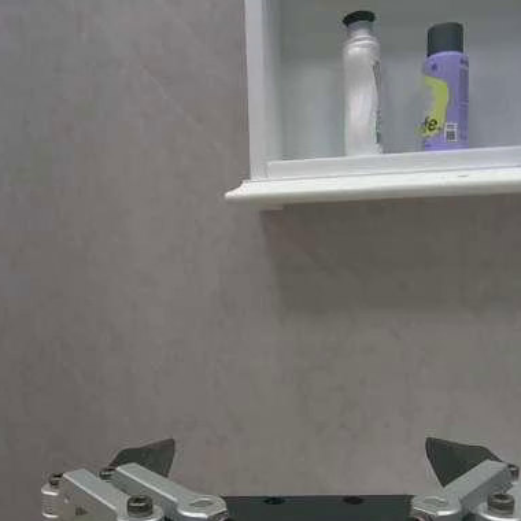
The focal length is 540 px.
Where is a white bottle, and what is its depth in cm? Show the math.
Position in the image: (361, 47)
Edge pixels: (344, 83), (378, 83)
Apparent size = 378 − 344 = 34 px
Physical size ≈ 3.5 cm
Depth = focal length × physical size ÷ apparent size = 540 × 3.5 ÷ 34 = 55.6 cm
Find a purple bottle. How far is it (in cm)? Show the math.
Position in the image: (446, 65)
Edge pixels: (444, 23), (444, 150)
Apparent size = 150 − 23 = 127 px
Physical size ≈ 12.0 cm
Depth = focal length × physical size ÷ apparent size = 540 × 12.0 ÷ 127 = 51.0 cm
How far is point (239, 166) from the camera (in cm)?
64.6
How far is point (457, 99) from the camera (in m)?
0.510
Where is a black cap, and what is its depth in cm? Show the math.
Position in the image: (443, 36)
Edge pixels: (428, 39), (462, 39)
Apparent size = 462 − 428 = 34 px
Physical size ≈ 3.2 cm
Depth = focal length × physical size ÷ apparent size = 540 × 3.2 ÷ 34 = 50.8 cm
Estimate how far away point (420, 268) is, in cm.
61.2
